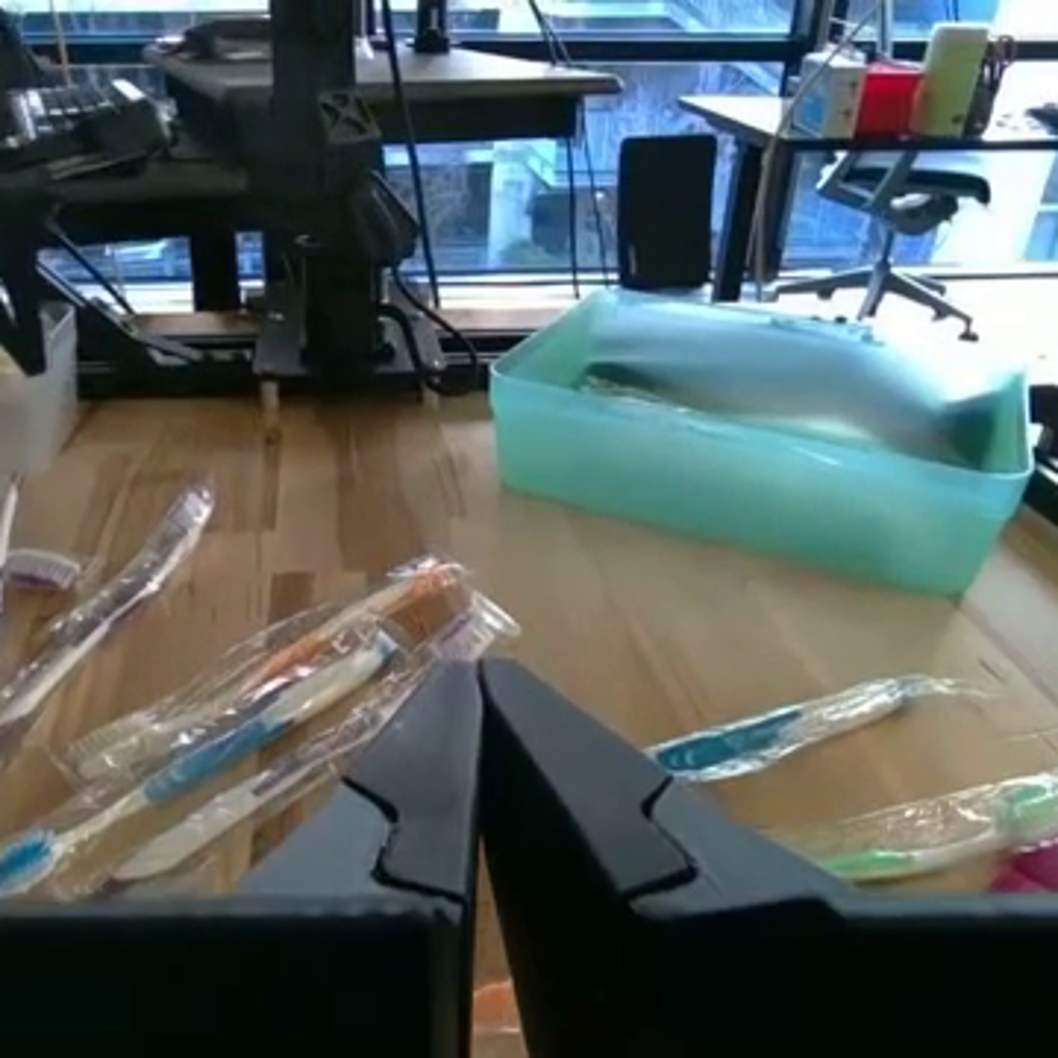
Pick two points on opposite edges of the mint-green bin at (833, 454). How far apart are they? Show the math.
Physical size ≈ 25.4 cm
Edge pixels: (498, 364), (1025, 487)
Size in pixels = √((1025 − 498)² + (487 − 364)²) = 541 px
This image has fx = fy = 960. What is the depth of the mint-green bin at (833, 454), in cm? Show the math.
Depth = focal length × physical size / size in pixels = 960 × 25.4 / 541 = 45.1 cm
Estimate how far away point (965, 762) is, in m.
0.345
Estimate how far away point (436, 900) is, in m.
0.056
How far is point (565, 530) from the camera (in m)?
0.488
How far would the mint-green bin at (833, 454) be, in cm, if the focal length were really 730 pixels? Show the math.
Depth = focal length × physical size / size in pixels = 730 × 25.4 / 541 = 34.3 cm
